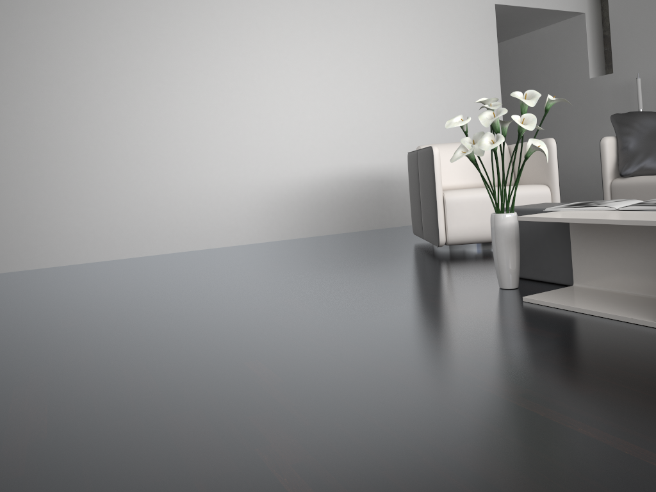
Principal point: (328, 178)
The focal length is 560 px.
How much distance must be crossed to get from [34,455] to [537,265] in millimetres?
1982

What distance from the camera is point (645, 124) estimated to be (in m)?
3.76

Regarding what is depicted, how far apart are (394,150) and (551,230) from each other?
10.3ft

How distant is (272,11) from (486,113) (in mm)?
3157

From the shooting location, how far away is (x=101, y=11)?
14.2ft

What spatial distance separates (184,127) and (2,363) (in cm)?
299

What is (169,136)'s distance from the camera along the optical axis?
451 cm

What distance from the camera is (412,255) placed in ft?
11.4

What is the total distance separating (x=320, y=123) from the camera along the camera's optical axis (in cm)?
510

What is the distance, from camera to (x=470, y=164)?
3.96 meters

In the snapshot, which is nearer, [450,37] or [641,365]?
[641,365]

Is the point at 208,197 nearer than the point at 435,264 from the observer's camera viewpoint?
No

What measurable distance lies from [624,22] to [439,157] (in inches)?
166

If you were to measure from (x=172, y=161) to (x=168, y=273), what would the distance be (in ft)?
4.38

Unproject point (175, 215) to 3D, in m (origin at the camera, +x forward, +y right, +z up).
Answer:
(4.51, -1.22, -0.30)

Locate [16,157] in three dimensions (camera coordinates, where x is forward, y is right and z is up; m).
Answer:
(4.03, -2.23, 0.15)

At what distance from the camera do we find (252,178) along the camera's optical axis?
480 cm

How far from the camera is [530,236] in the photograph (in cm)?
244

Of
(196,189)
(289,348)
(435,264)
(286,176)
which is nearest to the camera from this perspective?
(289,348)

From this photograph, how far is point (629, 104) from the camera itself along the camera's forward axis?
6.25m

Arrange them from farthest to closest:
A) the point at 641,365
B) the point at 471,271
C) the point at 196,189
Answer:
the point at 196,189
the point at 471,271
the point at 641,365

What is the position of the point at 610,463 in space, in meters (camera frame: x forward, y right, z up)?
(0.93, 0.47, -0.47)

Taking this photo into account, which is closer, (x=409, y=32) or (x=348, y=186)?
(x=348, y=186)
